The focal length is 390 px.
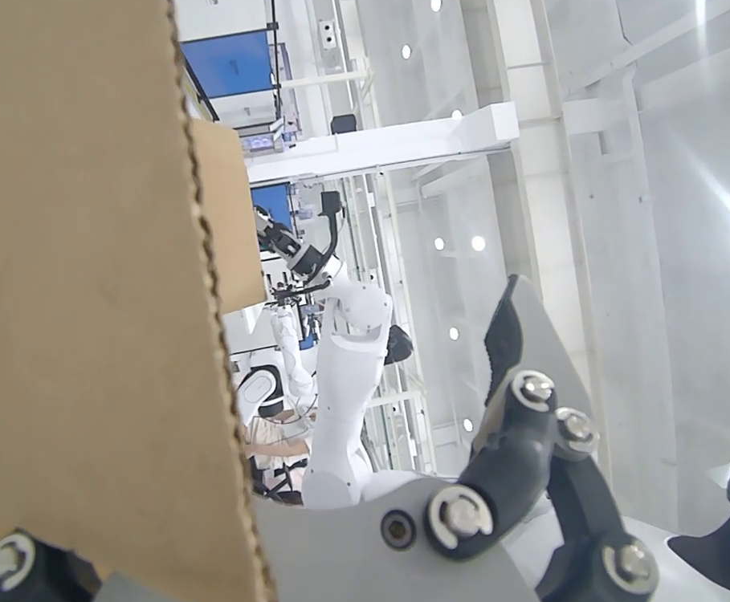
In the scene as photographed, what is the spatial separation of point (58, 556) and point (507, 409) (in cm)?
8.8

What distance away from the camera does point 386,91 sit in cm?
659.8

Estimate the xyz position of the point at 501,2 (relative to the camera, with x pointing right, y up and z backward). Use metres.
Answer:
(1.737, 3.730, -4.531)

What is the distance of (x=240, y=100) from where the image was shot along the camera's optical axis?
15.176 feet

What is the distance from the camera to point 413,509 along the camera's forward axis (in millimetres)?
66

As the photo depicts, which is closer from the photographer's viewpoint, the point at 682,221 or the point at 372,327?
the point at 372,327

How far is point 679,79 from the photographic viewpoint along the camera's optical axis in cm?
365.6

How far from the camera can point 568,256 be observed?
528.9 cm

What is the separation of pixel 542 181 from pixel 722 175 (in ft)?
5.956

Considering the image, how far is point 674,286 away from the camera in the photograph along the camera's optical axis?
437.5 centimetres

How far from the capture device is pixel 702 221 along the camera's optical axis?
3.930 metres

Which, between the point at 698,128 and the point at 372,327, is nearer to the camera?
the point at 372,327

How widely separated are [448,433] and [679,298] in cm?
448.2

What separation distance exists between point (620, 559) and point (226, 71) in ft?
16.198

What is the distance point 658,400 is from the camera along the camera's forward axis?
493.3 cm

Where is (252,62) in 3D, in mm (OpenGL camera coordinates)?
(-1214, 2624, -3821)

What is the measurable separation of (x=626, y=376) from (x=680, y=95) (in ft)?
10.904

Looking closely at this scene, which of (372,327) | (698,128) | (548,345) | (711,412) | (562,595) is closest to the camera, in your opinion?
(562,595)

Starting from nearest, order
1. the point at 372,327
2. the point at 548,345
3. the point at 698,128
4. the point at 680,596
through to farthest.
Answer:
the point at 548,345 → the point at 680,596 → the point at 372,327 → the point at 698,128

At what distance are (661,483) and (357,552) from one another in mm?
6711

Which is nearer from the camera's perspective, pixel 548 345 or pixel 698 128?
pixel 548 345

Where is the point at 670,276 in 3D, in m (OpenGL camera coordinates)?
(3.299, 0.266, -4.397)

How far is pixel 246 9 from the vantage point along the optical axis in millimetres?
3021
